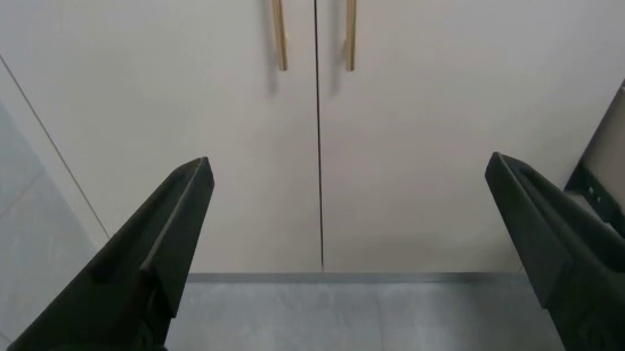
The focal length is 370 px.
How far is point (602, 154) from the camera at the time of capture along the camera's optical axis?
0.522 m

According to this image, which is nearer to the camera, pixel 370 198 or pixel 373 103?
pixel 373 103

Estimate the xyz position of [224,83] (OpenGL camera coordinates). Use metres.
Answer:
(-0.108, 0.112, -0.458)

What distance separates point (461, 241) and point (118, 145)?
578 mm

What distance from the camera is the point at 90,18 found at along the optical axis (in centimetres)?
41.3

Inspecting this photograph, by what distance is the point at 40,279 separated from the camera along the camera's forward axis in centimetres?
53.3

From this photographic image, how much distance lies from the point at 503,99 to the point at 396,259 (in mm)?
347

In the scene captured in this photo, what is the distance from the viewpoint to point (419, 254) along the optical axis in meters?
0.685

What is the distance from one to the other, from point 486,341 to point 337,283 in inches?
12.42

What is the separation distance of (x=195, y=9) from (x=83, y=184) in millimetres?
332

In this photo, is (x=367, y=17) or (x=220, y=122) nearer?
(x=367, y=17)

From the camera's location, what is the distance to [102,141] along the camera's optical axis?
1.698 ft

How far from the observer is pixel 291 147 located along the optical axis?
51.9 centimetres

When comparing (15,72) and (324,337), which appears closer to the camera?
(15,72)

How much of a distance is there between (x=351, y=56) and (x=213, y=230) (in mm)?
373

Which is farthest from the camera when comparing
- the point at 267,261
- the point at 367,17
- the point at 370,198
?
the point at 267,261

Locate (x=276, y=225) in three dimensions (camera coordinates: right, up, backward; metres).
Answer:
(-0.061, -0.083, -0.622)

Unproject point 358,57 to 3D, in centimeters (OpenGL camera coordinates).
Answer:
(5.4, 13.8, -43.6)

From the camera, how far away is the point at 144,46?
43.1 centimetres

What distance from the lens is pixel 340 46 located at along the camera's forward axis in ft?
1.403

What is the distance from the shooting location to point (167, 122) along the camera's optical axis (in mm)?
496

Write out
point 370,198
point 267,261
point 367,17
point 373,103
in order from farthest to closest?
point 267,261 → point 370,198 → point 373,103 → point 367,17

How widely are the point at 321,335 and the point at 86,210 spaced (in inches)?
18.66
